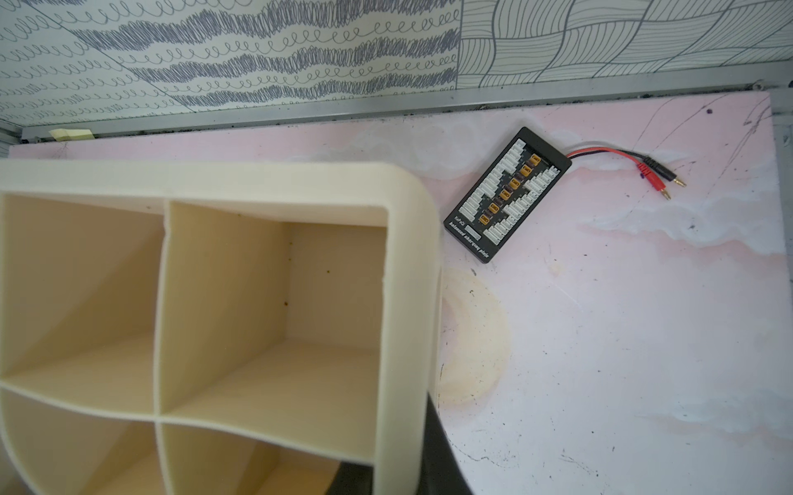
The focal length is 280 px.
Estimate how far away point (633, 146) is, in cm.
31.5
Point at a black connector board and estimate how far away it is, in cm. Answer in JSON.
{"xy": [530, 166], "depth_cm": 31.6}
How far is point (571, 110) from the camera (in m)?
0.33
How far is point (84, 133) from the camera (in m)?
0.47
